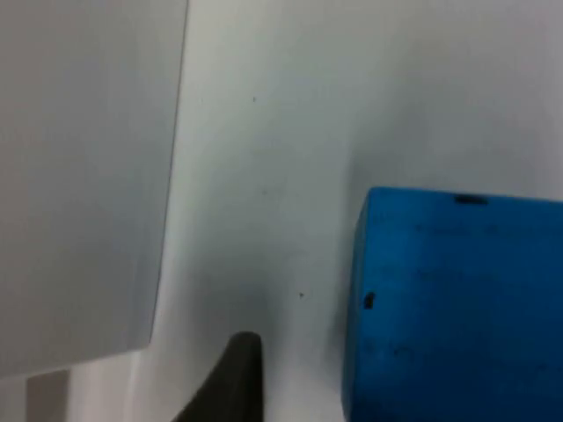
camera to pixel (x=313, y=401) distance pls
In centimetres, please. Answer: 15.2
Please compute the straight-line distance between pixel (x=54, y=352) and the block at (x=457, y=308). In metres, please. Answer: 0.078
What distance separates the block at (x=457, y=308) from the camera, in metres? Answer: 0.103
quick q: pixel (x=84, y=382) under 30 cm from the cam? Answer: Yep
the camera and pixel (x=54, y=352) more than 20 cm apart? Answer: Nope
